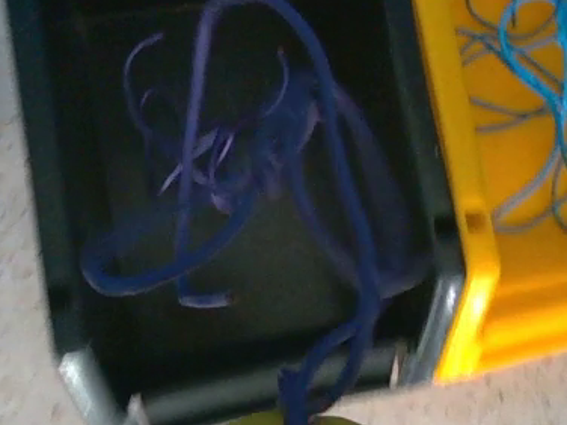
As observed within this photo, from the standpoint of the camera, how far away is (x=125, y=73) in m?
0.244

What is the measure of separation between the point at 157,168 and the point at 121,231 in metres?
0.030

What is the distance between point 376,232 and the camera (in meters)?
0.212

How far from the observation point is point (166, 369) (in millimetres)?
223

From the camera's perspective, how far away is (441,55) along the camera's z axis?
182mm

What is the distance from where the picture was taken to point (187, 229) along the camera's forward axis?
239 mm

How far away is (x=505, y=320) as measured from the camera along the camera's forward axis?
0.691ft

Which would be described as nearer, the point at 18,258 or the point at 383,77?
the point at 383,77

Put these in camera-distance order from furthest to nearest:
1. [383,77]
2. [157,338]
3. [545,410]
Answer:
[545,410], [157,338], [383,77]

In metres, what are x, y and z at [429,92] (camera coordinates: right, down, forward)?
(0.045, -0.037, 0.181)

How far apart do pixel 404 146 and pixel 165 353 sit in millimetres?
125

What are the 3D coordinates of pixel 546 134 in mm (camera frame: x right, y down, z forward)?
(121, -35, 268)

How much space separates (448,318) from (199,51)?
14.7 cm

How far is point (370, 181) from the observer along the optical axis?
213 millimetres

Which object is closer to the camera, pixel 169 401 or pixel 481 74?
pixel 169 401

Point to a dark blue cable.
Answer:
[346, 174]

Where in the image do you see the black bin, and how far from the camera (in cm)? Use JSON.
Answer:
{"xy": [38, 172], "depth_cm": 16.1}

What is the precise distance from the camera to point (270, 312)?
24.1 centimetres

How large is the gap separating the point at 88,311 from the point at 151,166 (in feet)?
0.292
